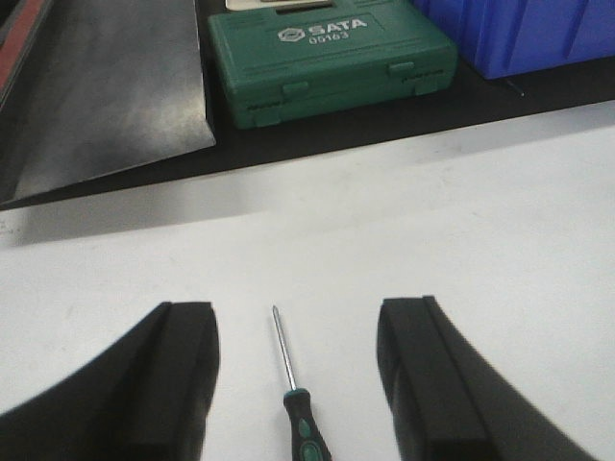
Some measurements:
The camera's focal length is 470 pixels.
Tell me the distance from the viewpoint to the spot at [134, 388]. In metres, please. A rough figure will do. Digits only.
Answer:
0.08
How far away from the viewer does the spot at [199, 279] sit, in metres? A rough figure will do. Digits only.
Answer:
0.55
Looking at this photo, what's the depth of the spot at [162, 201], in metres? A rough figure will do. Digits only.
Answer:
0.66
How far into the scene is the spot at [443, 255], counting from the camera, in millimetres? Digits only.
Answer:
554
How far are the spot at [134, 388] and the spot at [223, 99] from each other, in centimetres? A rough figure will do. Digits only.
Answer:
69
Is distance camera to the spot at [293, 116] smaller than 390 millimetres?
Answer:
No
